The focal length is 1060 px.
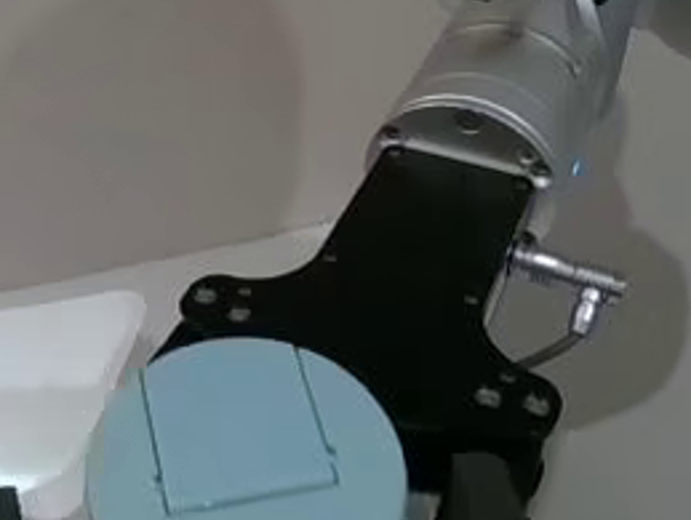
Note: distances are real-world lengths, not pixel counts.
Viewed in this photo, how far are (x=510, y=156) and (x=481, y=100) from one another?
18 mm

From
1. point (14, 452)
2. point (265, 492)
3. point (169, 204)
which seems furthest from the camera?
point (169, 204)

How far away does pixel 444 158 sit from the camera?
0.301m

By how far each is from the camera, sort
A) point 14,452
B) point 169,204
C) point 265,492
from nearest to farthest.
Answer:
1. point 265,492
2. point 14,452
3. point 169,204

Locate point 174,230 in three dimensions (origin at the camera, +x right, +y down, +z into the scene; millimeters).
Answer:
(-153, -26, 929)

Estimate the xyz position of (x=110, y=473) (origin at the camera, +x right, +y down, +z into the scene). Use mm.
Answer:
(-37, 34, 165)

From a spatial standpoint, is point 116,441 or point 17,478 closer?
point 116,441

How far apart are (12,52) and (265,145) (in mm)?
228

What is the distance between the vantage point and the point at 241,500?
154 millimetres

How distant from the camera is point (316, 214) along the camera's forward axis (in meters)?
0.928

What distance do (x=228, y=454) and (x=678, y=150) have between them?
802mm

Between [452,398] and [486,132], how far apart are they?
9.4 centimetres

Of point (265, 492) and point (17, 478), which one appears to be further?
point (17, 478)

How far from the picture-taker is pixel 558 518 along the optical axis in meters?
1.103

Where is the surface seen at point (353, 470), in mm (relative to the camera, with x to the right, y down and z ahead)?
(1, 31, 160)

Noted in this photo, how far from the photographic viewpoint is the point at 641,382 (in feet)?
3.355

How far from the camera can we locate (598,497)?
108.9cm

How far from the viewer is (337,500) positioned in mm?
156

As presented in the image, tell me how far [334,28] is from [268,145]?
11.7 centimetres

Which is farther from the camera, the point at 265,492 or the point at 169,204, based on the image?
the point at 169,204

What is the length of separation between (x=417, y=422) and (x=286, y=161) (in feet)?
2.237

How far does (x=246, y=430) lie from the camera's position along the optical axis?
17.1 centimetres

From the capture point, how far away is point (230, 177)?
90.6 cm
